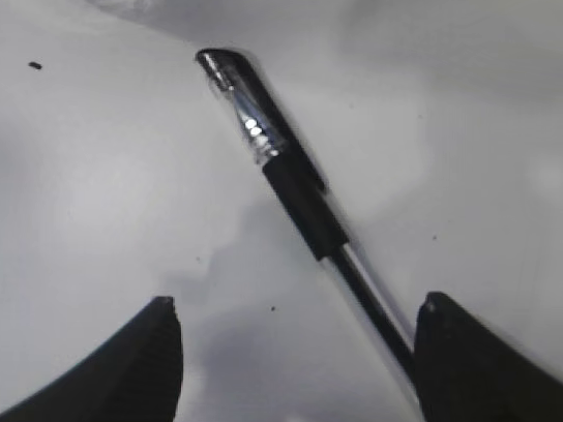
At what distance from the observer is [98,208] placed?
0.497 ft

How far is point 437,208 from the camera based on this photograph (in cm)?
13.8

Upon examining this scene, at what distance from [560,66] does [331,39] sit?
0.213ft

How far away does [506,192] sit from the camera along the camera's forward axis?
0.447ft

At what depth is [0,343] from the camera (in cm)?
14.8

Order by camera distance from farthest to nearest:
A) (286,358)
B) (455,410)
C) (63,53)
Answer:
(63,53)
(286,358)
(455,410)

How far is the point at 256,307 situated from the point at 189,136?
0.177ft

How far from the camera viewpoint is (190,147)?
0.495 ft

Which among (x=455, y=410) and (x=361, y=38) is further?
(x=361, y=38)

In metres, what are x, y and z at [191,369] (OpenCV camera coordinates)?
(-0.024, 0.043, 0.140)

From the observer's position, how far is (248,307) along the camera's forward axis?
0.460 ft

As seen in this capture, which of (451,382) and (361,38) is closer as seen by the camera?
(451,382)

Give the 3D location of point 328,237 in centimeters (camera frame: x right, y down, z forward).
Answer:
(1.3, 0.7, 13.6)

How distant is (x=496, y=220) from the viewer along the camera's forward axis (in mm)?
135

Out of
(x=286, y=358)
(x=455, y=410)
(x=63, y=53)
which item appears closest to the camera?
(x=455, y=410)

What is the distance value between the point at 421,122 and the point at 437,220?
0.094ft

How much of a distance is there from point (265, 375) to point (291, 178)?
0.053 metres

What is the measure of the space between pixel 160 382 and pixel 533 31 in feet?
0.441

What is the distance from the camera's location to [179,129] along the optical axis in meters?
0.152

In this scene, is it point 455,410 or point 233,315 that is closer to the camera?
point 455,410

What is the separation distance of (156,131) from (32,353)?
71 millimetres

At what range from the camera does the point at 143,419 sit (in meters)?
0.095

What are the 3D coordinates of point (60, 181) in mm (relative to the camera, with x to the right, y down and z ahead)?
(-66, -9, 155)
